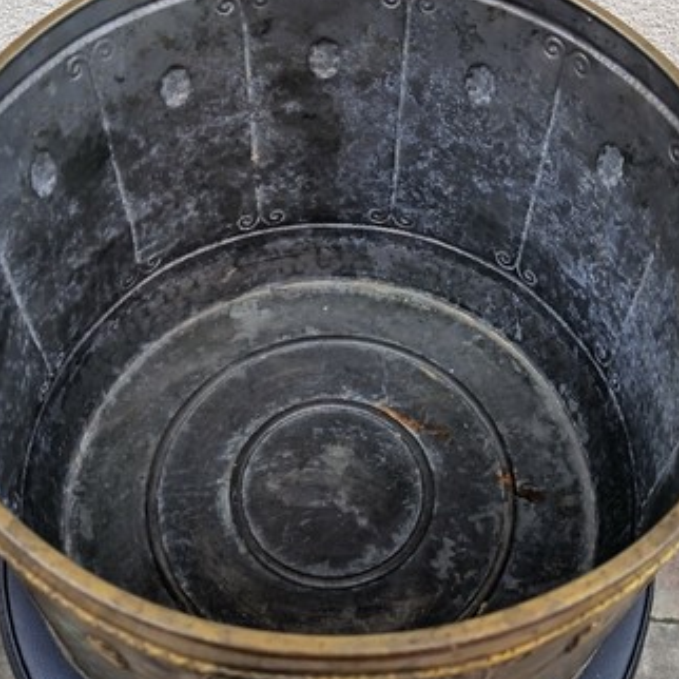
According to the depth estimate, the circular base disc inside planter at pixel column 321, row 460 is forty-one inches from the camera.
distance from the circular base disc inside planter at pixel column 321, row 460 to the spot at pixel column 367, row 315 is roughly five inches
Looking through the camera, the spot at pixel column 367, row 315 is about forty-four inches away.
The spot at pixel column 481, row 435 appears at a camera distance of forty-one inches.
